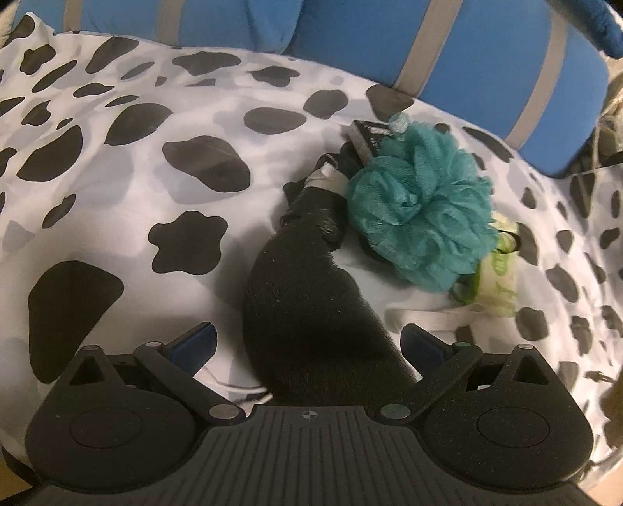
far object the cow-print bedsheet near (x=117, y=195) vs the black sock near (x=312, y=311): the cow-print bedsheet
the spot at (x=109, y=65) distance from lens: 29.2 centimetres
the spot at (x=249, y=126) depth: 26.1 centimetres
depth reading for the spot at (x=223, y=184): 23.0 centimetres
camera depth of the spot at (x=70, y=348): 13.1 centimetres
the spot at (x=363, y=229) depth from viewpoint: 19.1 centimetres
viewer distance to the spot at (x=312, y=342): 13.8 centimetres
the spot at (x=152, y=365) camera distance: 7.7 centimetres
